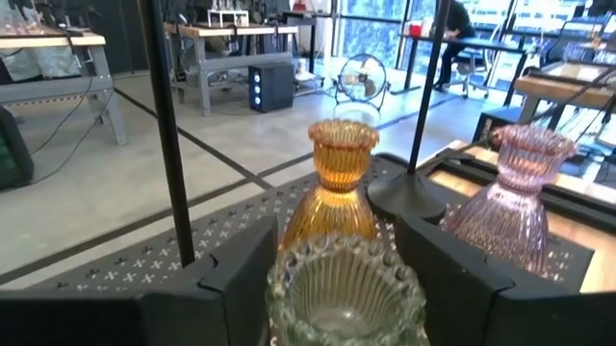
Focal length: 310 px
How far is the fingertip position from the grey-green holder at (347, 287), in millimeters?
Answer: approximately 22 millimeters
